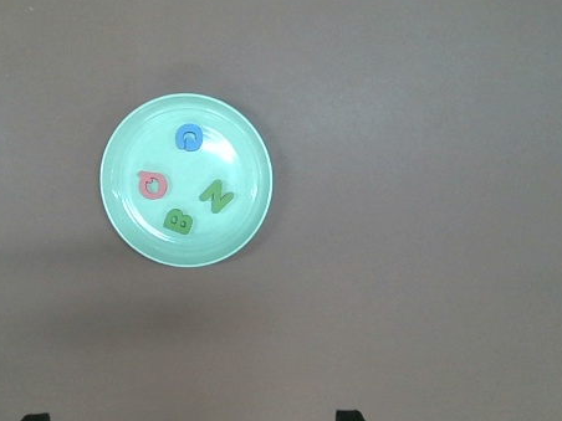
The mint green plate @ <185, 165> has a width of 197 millimetres.
